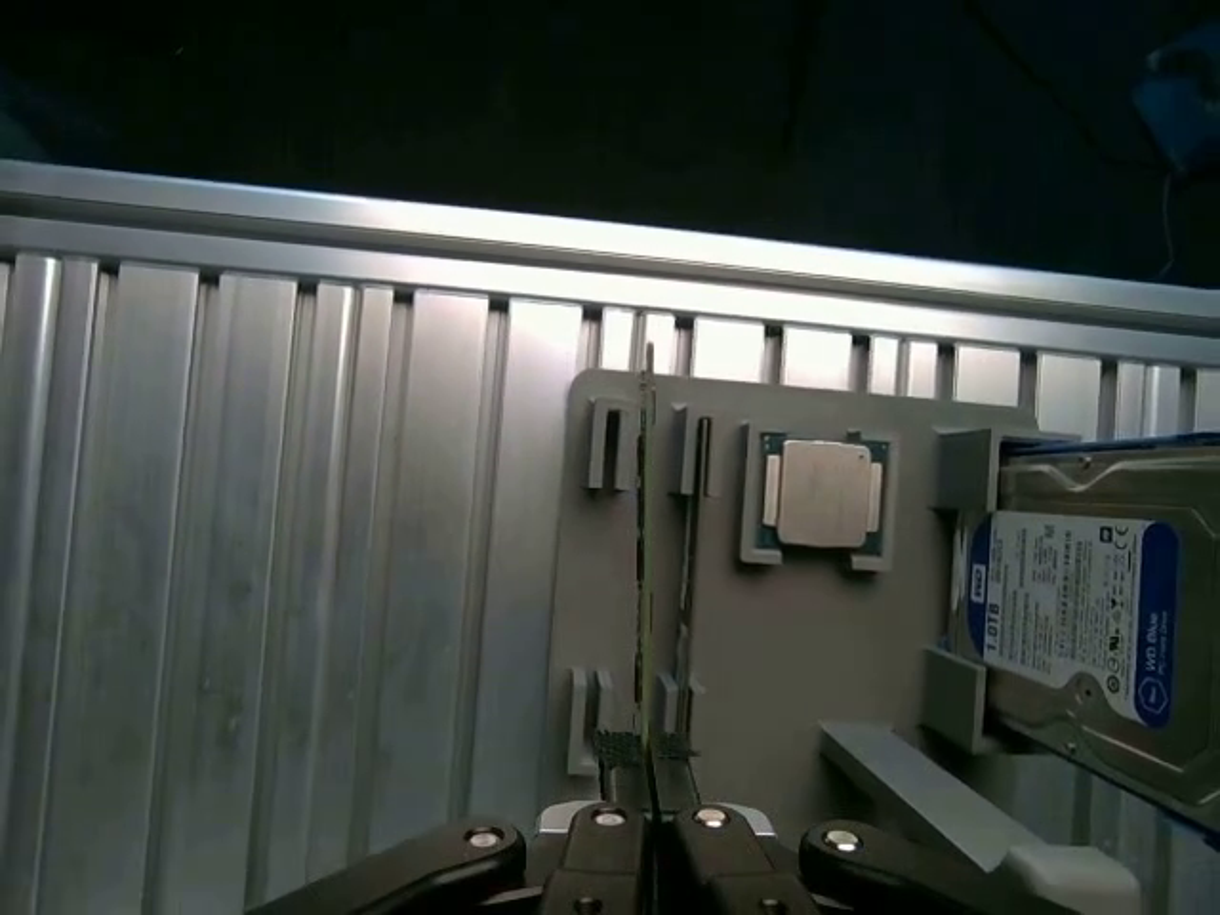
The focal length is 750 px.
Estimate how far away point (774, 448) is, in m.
0.31
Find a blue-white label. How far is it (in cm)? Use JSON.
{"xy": [1070, 595], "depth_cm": 24.7}
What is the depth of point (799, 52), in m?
1.22
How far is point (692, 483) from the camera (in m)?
0.29
